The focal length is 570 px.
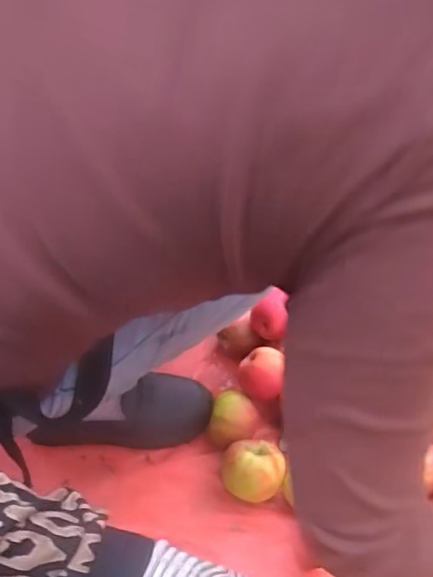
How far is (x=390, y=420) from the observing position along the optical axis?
0.305 metres

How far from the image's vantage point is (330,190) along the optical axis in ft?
0.880

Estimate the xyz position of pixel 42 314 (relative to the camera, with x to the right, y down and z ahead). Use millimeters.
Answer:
(-105, 19, 356)

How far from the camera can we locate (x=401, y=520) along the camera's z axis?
1.061 feet

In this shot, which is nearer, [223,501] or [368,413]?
[368,413]

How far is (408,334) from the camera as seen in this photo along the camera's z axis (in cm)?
28.0

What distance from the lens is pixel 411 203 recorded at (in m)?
0.260

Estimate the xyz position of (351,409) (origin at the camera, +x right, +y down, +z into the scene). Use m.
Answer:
(0.075, 0.068, 0.307)

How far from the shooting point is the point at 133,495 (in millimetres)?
650

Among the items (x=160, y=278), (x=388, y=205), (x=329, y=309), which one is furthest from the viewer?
(x=160, y=278)

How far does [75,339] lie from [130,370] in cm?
17.6

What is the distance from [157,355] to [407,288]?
1.065 feet

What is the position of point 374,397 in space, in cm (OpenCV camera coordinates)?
(8.6, 6.0, 30.1)

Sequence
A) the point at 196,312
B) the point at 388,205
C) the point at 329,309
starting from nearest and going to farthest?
the point at 388,205, the point at 329,309, the point at 196,312

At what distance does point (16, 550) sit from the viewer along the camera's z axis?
34.9cm

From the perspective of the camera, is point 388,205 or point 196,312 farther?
point 196,312

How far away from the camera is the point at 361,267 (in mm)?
273

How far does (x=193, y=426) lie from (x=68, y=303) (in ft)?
1.308

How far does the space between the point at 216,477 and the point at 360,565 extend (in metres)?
0.352

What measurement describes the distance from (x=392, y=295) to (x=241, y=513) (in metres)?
0.449

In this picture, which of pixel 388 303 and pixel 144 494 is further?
pixel 144 494

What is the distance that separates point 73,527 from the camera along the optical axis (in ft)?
1.213

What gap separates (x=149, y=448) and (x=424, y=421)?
0.464 metres
